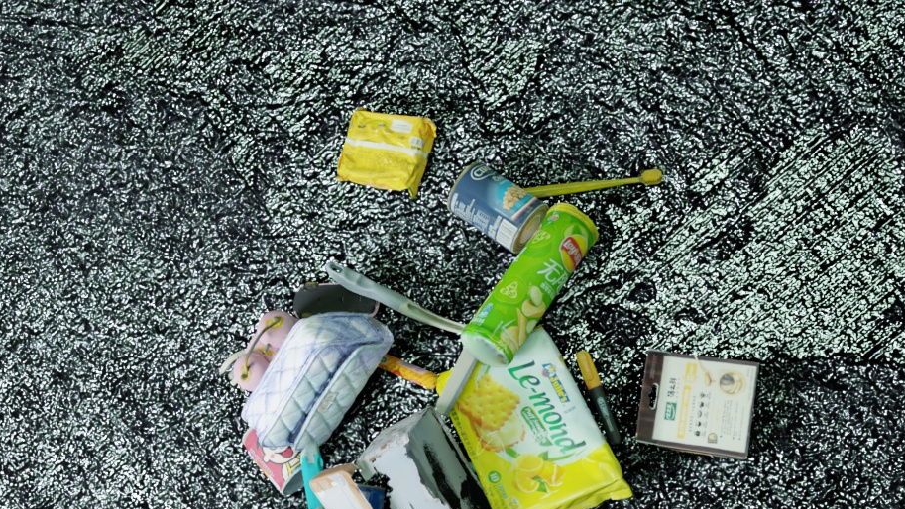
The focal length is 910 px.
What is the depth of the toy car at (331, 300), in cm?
124.2
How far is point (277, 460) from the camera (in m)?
1.18
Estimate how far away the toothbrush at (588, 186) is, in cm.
117.6
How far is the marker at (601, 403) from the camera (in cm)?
112.7
